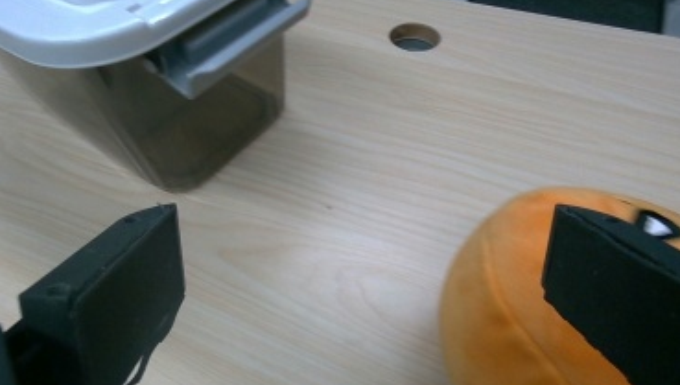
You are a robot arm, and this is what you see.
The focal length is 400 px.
1. Along the viewing direction, how far away is the spot at pixel x=236, y=19? Use a full sentence.
Relative to the camera, the spot at pixel x=236, y=19 sits at a depth of 0.202 m.
2. Give me the range from the camera to the orange plush toy at x=507, y=330. Use a full sentence.
The depth of the orange plush toy at x=507, y=330 is 0.134 m.
3. Need to know the nearer one: the spot at pixel x=489, y=247 or the spot at pixel x=516, y=170. Use a full sentence.
Measured from the camera, the closer of the spot at pixel x=489, y=247 and the spot at pixel x=516, y=170 is the spot at pixel x=489, y=247.
4. From where this photo was taken, how far away is the spot at pixel x=133, y=209? Use a full sentence.
The spot at pixel x=133, y=209 is at a depth of 0.268 m.
5. How far off is the spot at pixel x=78, y=214 from whoever took this picture? Use a full sentence.
The estimated depth of the spot at pixel x=78, y=214 from the camera is 0.266 m.
6. Report the depth value at the spot at pixel x=435, y=135. Use a full sentence.
The photo places the spot at pixel x=435, y=135 at a depth of 0.310 m.
7. Measure the straight-line distance from the orange plush toy at x=507, y=330 to the spot at pixel x=78, y=214. Use a full sentence.
Between the orange plush toy at x=507, y=330 and the spot at pixel x=78, y=214, the distance is 0.270 m.
